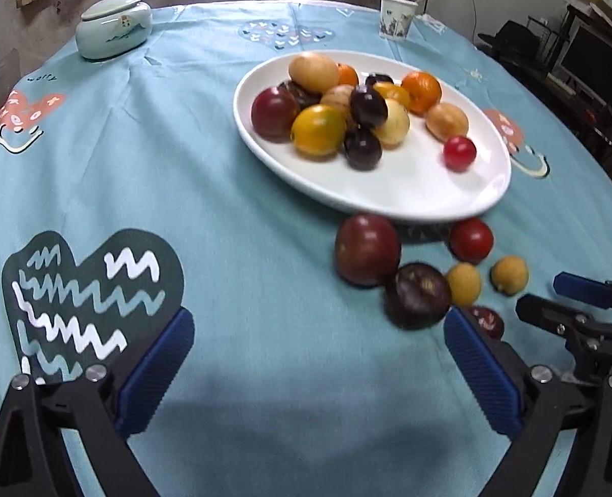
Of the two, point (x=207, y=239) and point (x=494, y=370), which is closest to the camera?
point (x=494, y=370)
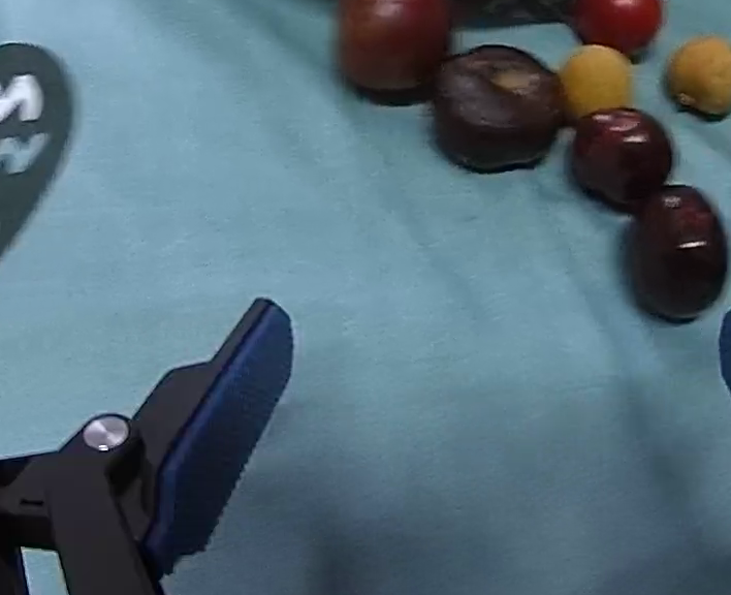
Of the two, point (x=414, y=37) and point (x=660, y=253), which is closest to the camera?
point (x=660, y=253)
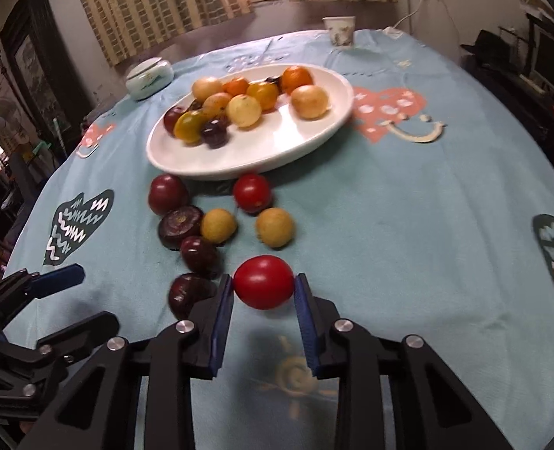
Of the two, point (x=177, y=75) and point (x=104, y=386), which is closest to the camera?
point (x=104, y=386)
